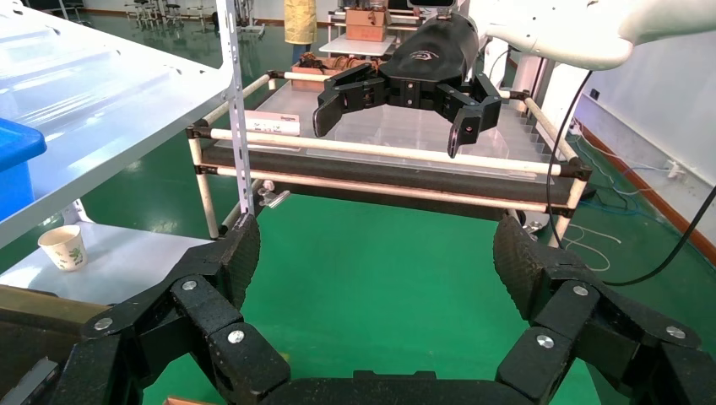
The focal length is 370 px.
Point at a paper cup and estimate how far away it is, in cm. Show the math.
Position in the image: (63, 247)
Edges: (57, 228), (66, 270)
Apparent size = √((66 − 57)² + (270 − 228)²) = 43 px
Physical size ≈ 9.5 cm
Distance from the camera = focal length × physical size / apparent size = 370 × 9.5 / 43 = 81.7 cm
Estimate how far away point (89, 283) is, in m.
0.772
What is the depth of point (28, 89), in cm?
49.4
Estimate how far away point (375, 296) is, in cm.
62.3
